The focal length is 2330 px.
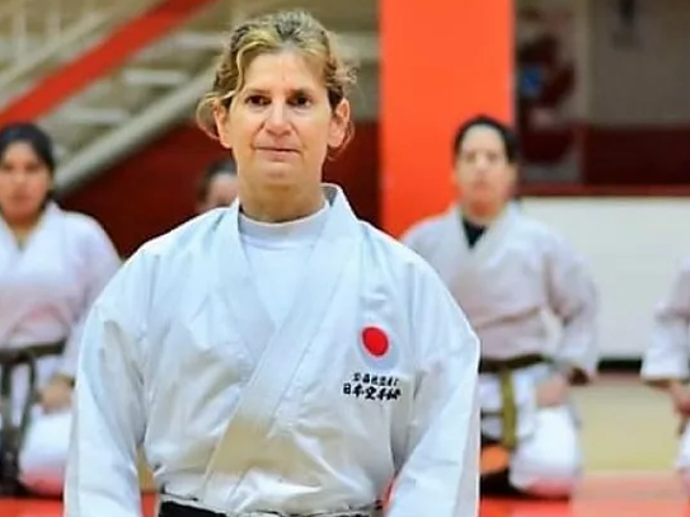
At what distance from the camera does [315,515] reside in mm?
3446

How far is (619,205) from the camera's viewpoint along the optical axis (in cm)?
1072

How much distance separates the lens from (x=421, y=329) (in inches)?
137

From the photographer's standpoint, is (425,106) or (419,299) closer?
(419,299)

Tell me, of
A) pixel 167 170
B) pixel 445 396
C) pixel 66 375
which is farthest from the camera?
pixel 167 170

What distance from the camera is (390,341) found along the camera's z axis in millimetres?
3455

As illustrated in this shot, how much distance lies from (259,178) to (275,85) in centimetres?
15

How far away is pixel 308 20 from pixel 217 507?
74 cm

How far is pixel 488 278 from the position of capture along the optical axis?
23.9 ft

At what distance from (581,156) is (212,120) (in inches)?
344

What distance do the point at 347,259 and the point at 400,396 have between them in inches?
8.7

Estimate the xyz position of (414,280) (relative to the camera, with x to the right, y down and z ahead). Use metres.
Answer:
(0.11, 0.03, 3.51)

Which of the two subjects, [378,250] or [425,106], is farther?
[425,106]

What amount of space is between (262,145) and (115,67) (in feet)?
26.5

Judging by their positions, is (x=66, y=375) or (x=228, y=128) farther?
(x=66, y=375)

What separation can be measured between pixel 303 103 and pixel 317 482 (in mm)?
559

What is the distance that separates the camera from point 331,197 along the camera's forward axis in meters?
3.60

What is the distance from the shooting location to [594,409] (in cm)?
998

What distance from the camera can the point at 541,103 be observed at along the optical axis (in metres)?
12.2

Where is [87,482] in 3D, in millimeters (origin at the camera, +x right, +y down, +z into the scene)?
(-379, 328, 3407)

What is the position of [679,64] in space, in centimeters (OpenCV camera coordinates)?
(176, -102, 1226)

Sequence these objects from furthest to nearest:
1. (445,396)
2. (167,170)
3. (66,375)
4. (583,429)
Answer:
(167,170) → (583,429) → (66,375) → (445,396)

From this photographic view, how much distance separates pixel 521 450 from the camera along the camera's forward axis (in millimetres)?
7172
